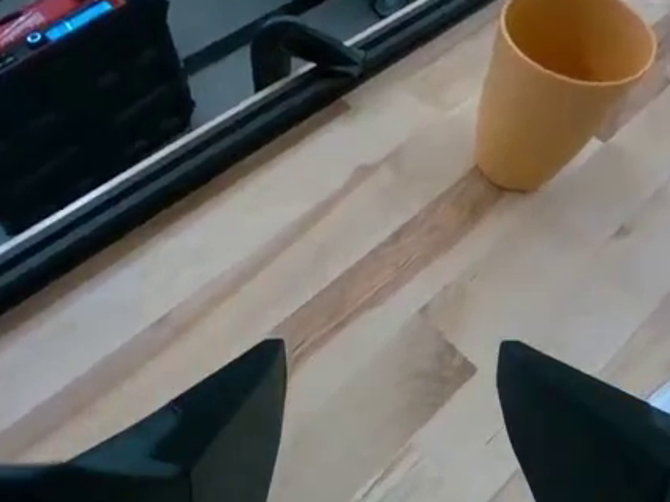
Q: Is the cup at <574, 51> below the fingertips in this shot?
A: No.
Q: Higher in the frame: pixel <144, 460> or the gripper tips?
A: The gripper tips.
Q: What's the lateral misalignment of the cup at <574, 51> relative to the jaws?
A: 12.2 cm right.
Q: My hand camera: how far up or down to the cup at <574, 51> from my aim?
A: 7.5 cm up.
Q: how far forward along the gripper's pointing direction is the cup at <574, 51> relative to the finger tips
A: 22.5 cm.
